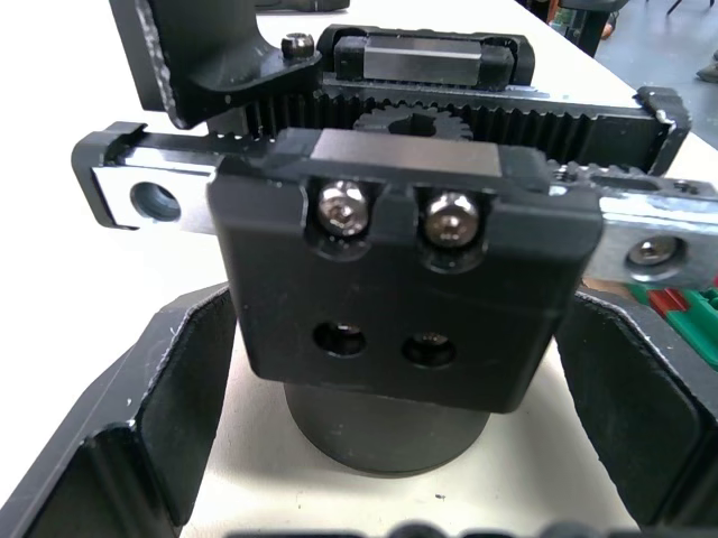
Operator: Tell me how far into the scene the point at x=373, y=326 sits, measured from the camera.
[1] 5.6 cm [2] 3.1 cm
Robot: [1] 5.6 cm
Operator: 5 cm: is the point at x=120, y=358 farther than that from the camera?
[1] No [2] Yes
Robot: [2] Yes
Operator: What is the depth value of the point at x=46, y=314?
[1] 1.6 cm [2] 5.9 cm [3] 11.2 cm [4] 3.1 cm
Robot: [3] 11.2 cm
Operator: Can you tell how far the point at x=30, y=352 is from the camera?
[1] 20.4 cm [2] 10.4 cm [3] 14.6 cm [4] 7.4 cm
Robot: [2] 10.4 cm
